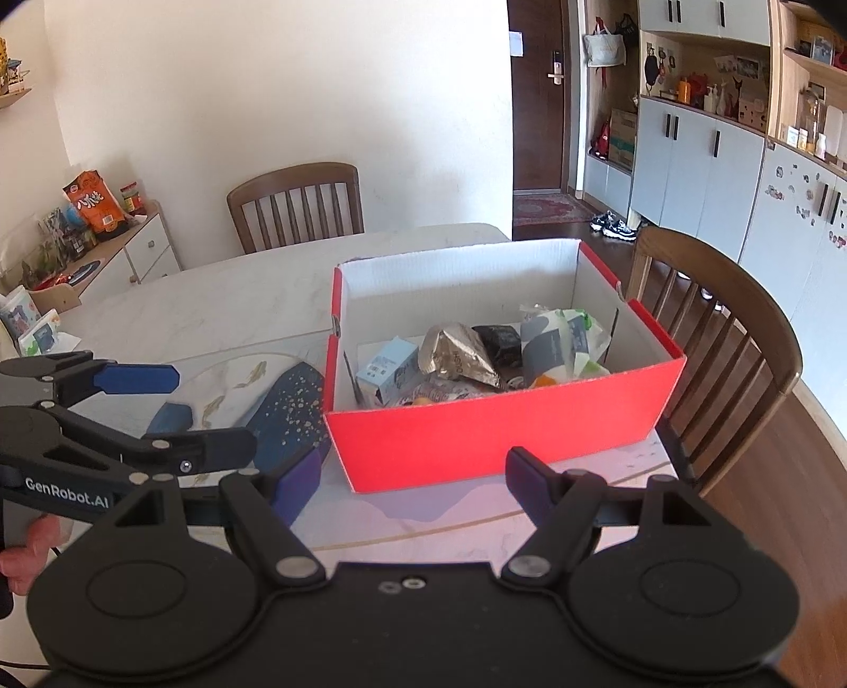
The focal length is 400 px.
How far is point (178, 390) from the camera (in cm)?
44.1
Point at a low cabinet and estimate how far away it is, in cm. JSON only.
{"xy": [106, 249], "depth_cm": 90.1}
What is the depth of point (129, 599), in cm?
3.8
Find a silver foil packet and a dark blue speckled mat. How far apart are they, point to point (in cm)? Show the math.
Silver foil packet: at (455, 354), depth ≈ 37.4 cm
Dark blue speckled mat: at (285, 408), depth ≈ 40.7 cm
Difference in the image plane ≈ 18.6 cm
Depth difference = 40.7 − 37.4 = 3.3 cm
Total distance = √(difference in the image plane² + depth difference²) = √(18.6² + 3.3²) = 18.9 cm
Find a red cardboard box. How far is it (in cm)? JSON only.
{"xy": [492, 428], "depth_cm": 27.6}
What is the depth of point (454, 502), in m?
0.31
